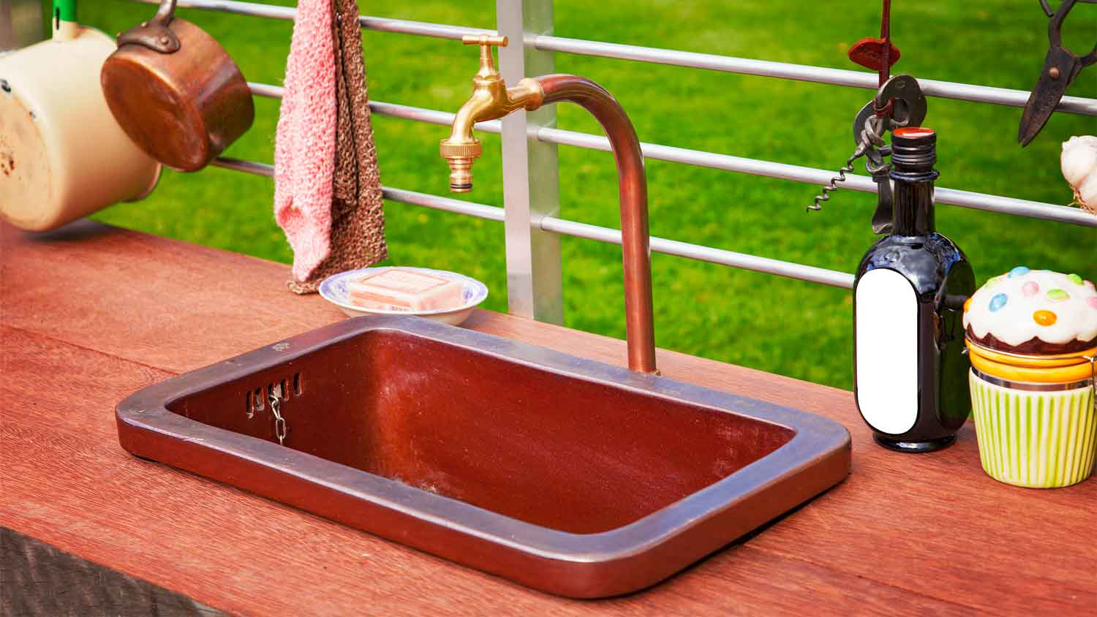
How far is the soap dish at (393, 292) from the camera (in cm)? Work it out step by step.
Endpoints: (319, 286), (483, 300)
Physical span: about 12.1 cm
Apparent span = sqrt((483 - 319)^2 + (300 - 286)^2) = 165 px
Focal length: about 2930 px
Distance = focal length * physical span / apparent span = 2930 * 12.1 / 165 = 214.9 cm
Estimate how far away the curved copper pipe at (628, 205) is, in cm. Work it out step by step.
Endpoints: (561, 74), (655, 372)
Physical span: about 20.7 cm
Apparent span = sqrt((655 - 561)^2 + (372 - 74)^2) = 312 px
Distance = focal length * physical span / apparent span = 2930 * 20.7 / 312 = 194.4 cm
